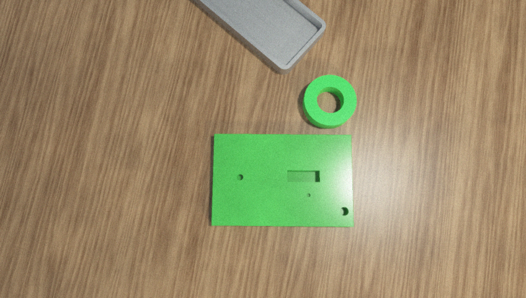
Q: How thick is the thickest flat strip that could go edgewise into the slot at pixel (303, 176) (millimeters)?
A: 13
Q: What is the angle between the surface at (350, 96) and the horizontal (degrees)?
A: 0
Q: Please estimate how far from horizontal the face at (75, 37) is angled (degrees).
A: 0
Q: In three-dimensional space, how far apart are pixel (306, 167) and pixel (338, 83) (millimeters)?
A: 107
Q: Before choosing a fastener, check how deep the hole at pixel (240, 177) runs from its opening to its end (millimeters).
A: 9
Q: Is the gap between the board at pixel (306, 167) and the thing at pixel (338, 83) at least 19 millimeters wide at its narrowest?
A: No
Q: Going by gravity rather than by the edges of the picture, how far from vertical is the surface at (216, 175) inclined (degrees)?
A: 89
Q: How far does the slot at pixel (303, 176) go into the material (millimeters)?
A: 12
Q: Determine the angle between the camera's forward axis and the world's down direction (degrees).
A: 9
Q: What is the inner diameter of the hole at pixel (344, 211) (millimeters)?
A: 10
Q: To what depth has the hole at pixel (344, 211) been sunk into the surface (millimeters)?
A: 12
